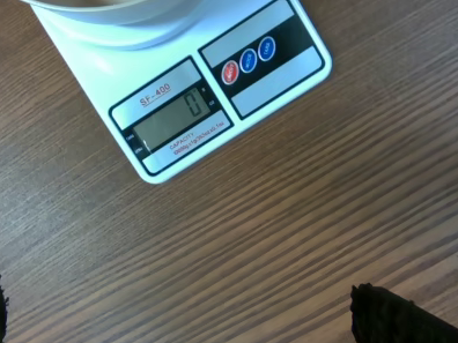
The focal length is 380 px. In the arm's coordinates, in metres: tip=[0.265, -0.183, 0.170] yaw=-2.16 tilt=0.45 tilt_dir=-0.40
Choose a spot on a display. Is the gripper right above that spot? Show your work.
Display: at (185, 110)
Where the gripper would land: (208, 212)
Offset right in the image ≈ -0.015 m
Offset up in the image ≈ 0.072 m
Image right, in the arm's axes = (cos(yaw), sin(yaw)) = (cos(-2.16), sin(-2.16)) = (-0.556, -0.831)
Image up, in the arm's axes = (-sin(yaw), cos(yaw)) = (0.831, -0.556)
Move = offset right × image right + offset up × image up = -0.015 × (-0.556, -0.831) + 0.072 × (0.831, -0.556) = (0.068, -0.028) m
New position = tip + move = (0.265, -0.183) + (0.068, -0.028) = (0.333, -0.211) m
Length of the move = √(0.068² + (-0.028)²) = 0.074 m
Lined up (within 0.02 m)? 0.074 ≥ 0.02, so no
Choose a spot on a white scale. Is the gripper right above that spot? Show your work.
White scale: at (185, 75)
Where the gripper would land: (208, 212)
Offset right in the image ≈ -0.015 m
Offset up in the image ≈ 0.095 m
Image right, in the arm's axes = (cos(yaw), sin(yaw)) = (cos(-2.16), sin(-2.16)) = (-0.556, -0.831)
Image up, in the arm's axes = (-sin(yaw), cos(yaw)) = (0.831, -0.556)
Move = offset right × image right + offset up × image up = -0.015 × (-0.556, -0.831) + 0.095 × (0.831, -0.556) = (0.087, -0.040) m
New position = tip + move = (0.265, -0.183) + (0.087, -0.040) = (0.352, -0.223) m
Length of the move = √(0.087² + (-0.040)²) = 0.096 m
Lined up (within 0.02 m)? 0.096 ≥ 0.02, so no
